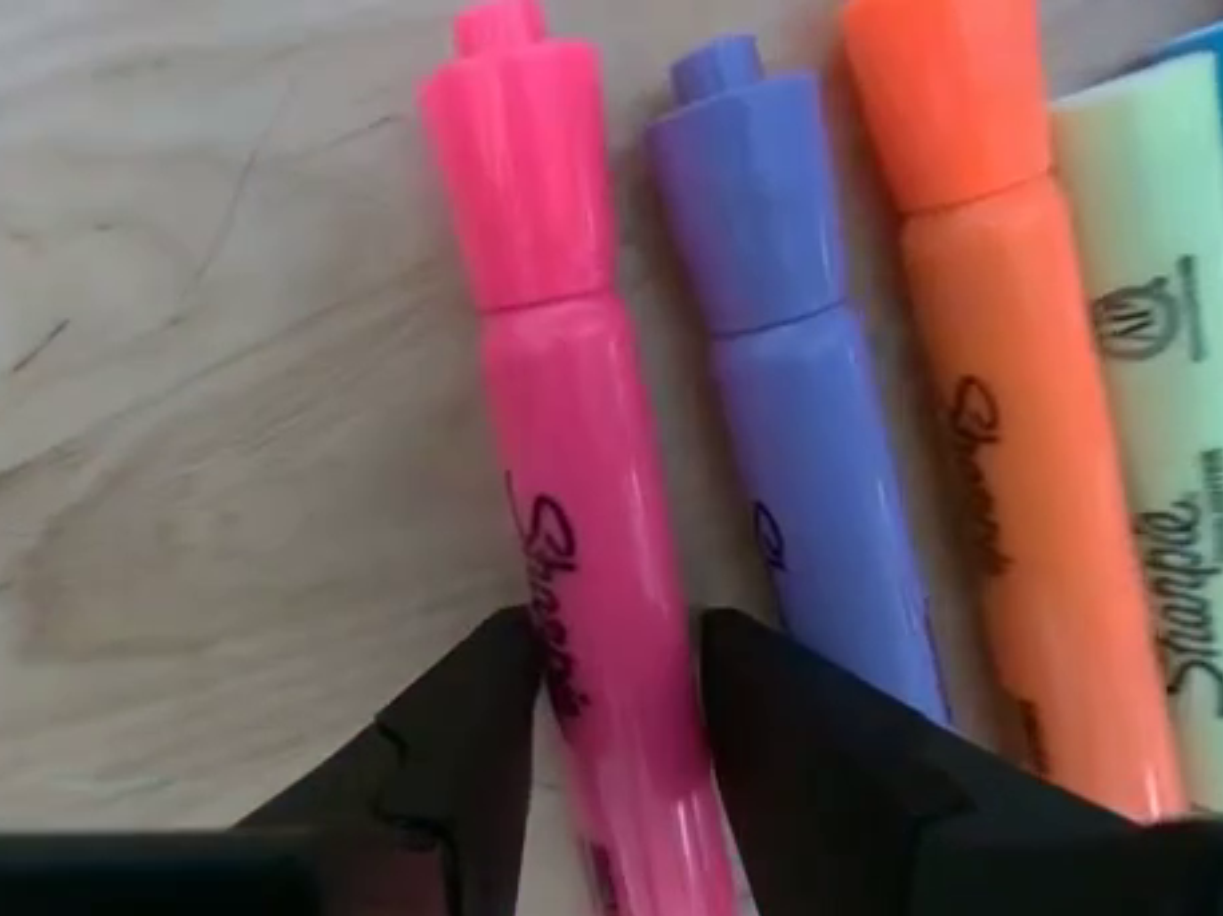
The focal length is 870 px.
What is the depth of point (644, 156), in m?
0.097
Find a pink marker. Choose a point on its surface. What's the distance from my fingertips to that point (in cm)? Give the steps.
Where the fingertips would meet: pixel (605, 640), depth ~ 11.0 cm
Pink marker: pixel (572, 508), depth ~ 9.0 cm
Ahead = object depth - fingertip depth = 9.0 - 11.0 = -2.0 cm
Right of the fingertips ~ -0.5 cm
Down from the fingertips ~ -1.7 cm
Total distance = sqrt(ahead**2 + right**2 + down**2) = sqrt((-2.0)**2 + (-0.5)**2 + (-1.7)**2) = 2.7 cm
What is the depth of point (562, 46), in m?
0.081
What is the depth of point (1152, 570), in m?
0.102
